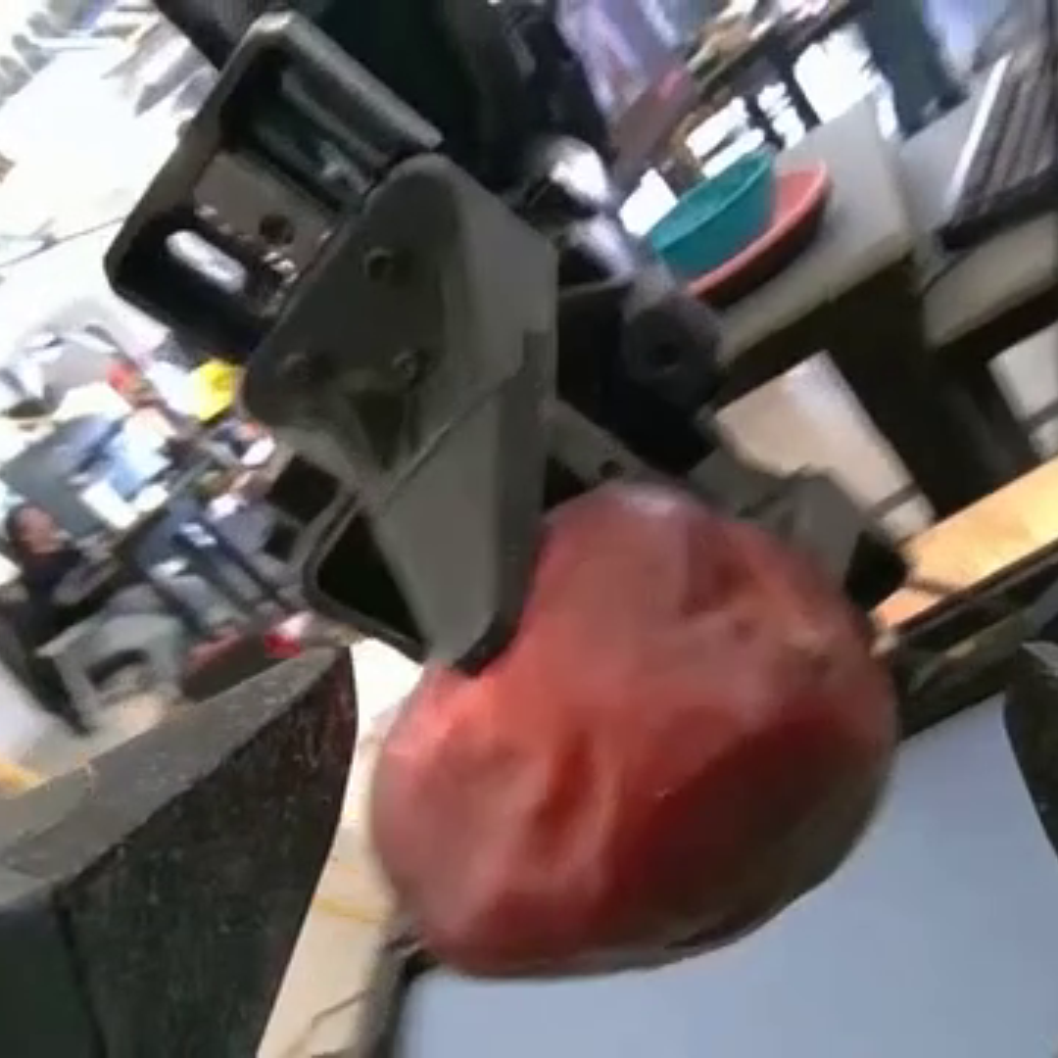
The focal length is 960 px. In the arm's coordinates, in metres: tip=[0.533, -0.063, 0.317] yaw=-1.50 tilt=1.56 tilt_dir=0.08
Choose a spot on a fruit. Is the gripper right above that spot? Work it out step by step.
Fruit: pixel (639, 721)
Where the gripper would land: (709, 729)
Gap right in the picture ≈ -0.006 m
Gap up in the picture ≈ 0.001 m
Picture right, in the arm's axes = (cos(yaw), sin(yaw)) = (cos(-1.50), sin(-1.50)) = (0.071, -0.997)
Picture up, in the arm's axes = (-sin(yaw), cos(yaw)) = (0.997, 0.071)
Move = gap right × picture right + gap up × picture up = -0.006 × (0.071, -0.997) + 0.001 × (0.997, 0.071) = (0.001, 0.006) m
Target = tip + move = (0.533, -0.063) + (0.001, 0.006) = (0.534, -0.057) m
Length of the move = √(0.001² + 0.006²) = 0.006 m
Lined up (within 0.02 m)? 0.006 < 0.02, so yes
